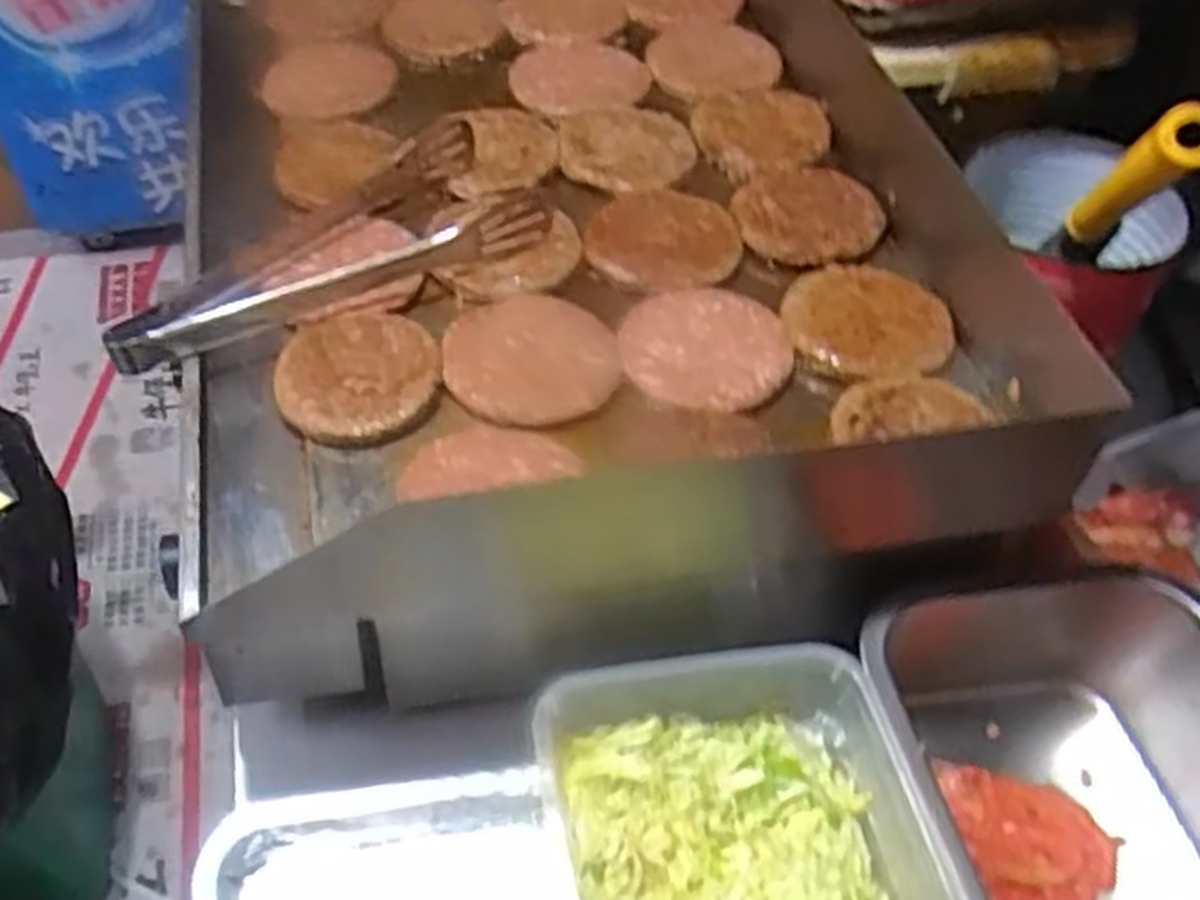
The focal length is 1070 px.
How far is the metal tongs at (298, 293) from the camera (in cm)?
68.2
